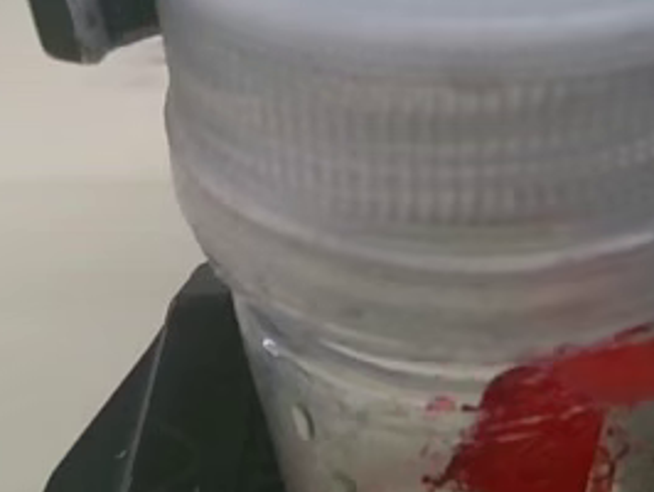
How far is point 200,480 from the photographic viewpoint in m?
0.060

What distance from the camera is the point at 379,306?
5.3 centimetres

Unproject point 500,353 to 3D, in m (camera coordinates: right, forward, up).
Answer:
(0.009, 0.054, -0.006)

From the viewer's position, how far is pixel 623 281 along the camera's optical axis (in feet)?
0.173

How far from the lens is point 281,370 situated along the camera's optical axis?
0.200 feet

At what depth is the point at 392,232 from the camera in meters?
0.051

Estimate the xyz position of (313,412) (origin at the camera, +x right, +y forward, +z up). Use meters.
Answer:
(-0.001, 0.061, -0.010)

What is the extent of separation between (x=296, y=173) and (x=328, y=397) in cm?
1.5

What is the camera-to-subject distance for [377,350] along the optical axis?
0.181 ft

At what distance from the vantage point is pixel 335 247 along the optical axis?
5.3 centimetres

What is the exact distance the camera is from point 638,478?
61 millimetres

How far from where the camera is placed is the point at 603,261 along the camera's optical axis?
0.170 ft

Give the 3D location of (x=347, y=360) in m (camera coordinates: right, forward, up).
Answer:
(0.001, 0.057, -0.007)
